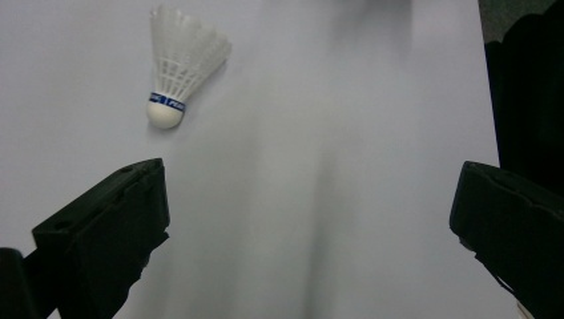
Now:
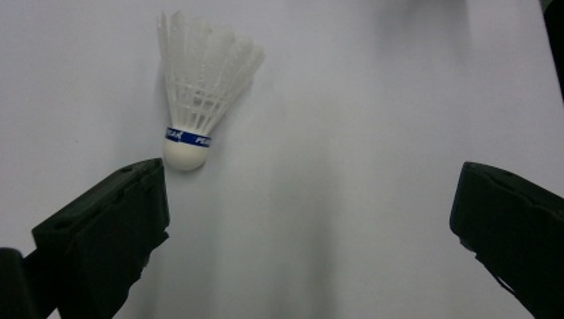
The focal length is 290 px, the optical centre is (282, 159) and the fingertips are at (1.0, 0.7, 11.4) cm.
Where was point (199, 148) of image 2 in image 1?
[176, 111]
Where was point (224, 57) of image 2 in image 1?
[192, 39]
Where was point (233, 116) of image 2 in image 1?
[208, 92]
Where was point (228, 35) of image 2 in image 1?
[195, 22]
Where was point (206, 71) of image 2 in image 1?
[179, 49]
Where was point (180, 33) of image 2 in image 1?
[161, 20]
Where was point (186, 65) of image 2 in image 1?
[165, 44]
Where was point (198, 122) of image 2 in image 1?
[174, 90]
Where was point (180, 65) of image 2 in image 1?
[160, 44]
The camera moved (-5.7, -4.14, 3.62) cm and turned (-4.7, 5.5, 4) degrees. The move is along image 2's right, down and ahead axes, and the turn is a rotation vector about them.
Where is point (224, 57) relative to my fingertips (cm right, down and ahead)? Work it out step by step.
In image 1: (192, 39)
Lens distortion: small
Corrected for the turn = (192, 39) rotated by (4.7, -5.5, -4) degrees = (146, 13)
Shift in x = 146 - 224 = -78 px
Pixels from centre = 146 - 282 = -136 px
Depth = (focal length * move right - pixels from centre * move ahead) / shift = (290 * (-5.7) - (-136) * 3.62) / (-78) = (-1653 - (-492.32)) / (-78) = -1160.68 / (-78) = 14.9 cm
Right of the camera = (x - centre x) * depth / focal length = (224 - 282) * 14.9 / 290 = -3.0 cm
Down from the camera = (y - centre y) * depth / focal length = (57 - 159) * 14.9 / 290 = -5.2 cm
Offset = (right, down, depth) - fingertips = (-3.0, -5.2, 14.9) - (1.0, 0.7, 11.4) = (-4.0, -5.9, 3.5) cm
Between the fingers? no
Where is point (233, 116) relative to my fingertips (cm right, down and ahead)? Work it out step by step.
In image 1: (208, 92)
Lens distortion: small
Corrected for the turn = (208, 92) rotated by (4.7, -5.5, -4) degrees = (170, 71)
Shift in x = 170 - 233 = -63 px
Pixels from centre = 170 - 282 = -112 px
Depth = (focal length * move right - pixels from centre * move ahead) / shift = (290 * (-5.7) - (-112) * 3.62) / (-63) = (-1653 - (-405.44)) / (-63) = -1247.56 / (-63) = 19.8 cm
Right of the camera = (x - centre x) * depth / focal length = (233 - 282) * 19.8 / 290 = -3.3 cm
Down from the camera = (y - centre y) * depth / focal length = (116 - 159) * 19.8 / 290 = -2.9 cm
Offset = (right, down, depth) - fingertips = (-3.3, -2.9, 19.8) - (1.0, 0.7, 11.4) = (-4.3, -3.6, 8.4) cm
Between the fingers? no
